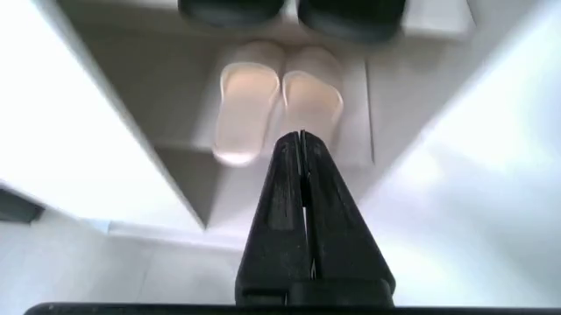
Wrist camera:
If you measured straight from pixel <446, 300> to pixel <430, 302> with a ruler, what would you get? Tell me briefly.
Best guess: 4.0 cm.
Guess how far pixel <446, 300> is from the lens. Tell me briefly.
70.1 cm or so.
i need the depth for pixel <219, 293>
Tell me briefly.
Approximately 70.6 cm.
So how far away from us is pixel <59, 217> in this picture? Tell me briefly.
Approximately 79.5 cm.
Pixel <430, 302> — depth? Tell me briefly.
Roughly 70.0 cm.
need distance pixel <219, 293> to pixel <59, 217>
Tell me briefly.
Estimated: 50.5 cm.
